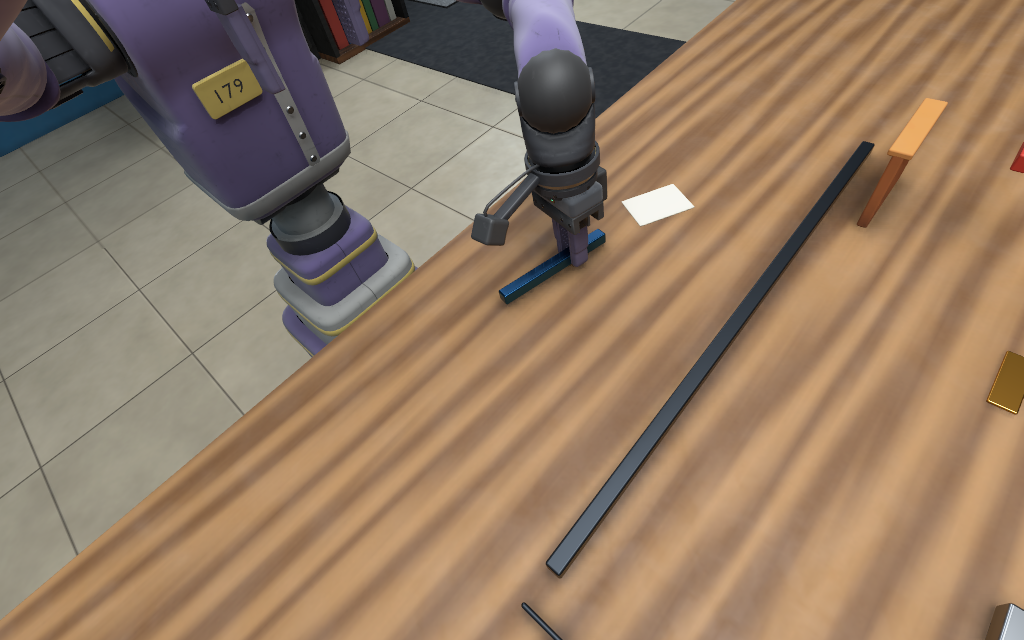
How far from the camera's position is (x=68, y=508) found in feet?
4.438

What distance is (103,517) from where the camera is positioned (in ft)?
4.328

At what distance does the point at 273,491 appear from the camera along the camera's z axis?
0.440 meters

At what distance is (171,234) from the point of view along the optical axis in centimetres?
207.8

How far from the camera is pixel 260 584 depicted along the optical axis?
0.393 meters

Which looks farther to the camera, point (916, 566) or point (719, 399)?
point (719, 399)

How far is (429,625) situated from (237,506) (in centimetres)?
21.0

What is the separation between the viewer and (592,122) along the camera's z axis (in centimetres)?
41.5

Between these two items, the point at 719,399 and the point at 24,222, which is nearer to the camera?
the point at 719,399

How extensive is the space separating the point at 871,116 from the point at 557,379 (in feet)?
1.805

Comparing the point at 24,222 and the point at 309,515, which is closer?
the point at 309,515

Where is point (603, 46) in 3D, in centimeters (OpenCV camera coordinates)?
(46.4, -138.8, 247.4)

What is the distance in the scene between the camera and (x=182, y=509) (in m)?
0.443

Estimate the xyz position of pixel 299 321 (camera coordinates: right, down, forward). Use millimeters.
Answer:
(-406, 3, 932)

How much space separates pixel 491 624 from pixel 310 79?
61.1cm

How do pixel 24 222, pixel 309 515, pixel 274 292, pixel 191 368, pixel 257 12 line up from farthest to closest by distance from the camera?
pixel 24 222 > pixel 274 292 > pixel 191 368 > pixel 257 12 > pixel 309 515

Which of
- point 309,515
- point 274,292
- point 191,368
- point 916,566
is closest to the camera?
point 916,566

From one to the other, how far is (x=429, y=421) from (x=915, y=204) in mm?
563

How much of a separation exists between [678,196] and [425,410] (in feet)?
1.275

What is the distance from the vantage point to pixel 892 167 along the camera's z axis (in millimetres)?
460

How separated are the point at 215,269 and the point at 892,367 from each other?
2096 millimetres

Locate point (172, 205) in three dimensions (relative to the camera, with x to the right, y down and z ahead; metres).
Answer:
(-1.543, -0.520, 2.216)

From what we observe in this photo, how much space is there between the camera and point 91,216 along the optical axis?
2267mm
